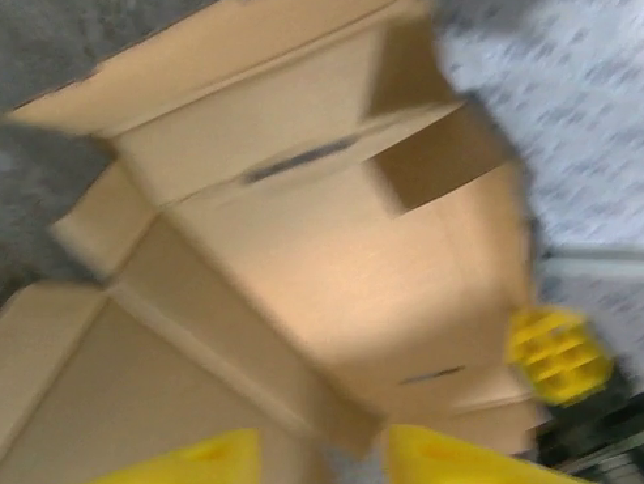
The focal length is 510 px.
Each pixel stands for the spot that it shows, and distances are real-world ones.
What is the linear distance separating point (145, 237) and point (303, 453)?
0.253 meters

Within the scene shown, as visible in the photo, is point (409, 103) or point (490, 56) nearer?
point (409, 103)

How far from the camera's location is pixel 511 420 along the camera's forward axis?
40.8 centimetres

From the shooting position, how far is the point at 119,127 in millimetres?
233

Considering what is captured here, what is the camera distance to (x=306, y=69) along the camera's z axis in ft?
0.696

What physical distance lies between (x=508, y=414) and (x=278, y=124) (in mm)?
312

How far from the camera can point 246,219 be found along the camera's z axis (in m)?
0.283

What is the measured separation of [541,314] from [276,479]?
0.814 feet

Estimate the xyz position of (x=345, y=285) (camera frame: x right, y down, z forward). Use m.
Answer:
(0.015, 0.028, 0.323)

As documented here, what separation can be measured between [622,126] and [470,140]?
48.7cm

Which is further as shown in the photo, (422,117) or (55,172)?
(55,172)

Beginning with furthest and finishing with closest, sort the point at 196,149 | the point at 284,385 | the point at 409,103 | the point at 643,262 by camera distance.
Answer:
the point at 643,262, the point at 284,385, the point at 196,149, the point at 409,103

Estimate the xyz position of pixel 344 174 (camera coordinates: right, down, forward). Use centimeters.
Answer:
(1.1, -3.3, 25.5)

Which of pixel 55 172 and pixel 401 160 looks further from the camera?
pixel 55 172

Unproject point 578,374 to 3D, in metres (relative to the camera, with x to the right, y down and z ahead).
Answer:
(0.144, 0.074, 0.286)

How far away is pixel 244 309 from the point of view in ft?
1.107

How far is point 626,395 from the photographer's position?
0.276 metres

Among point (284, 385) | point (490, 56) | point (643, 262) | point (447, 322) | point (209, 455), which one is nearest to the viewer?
point (209, 455)

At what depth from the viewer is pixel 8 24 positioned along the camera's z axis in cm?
26.4

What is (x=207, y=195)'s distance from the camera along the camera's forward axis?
271 mm

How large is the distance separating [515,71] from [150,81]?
482 mm

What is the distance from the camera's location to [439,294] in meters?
0.321

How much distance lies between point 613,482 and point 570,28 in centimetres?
40.8
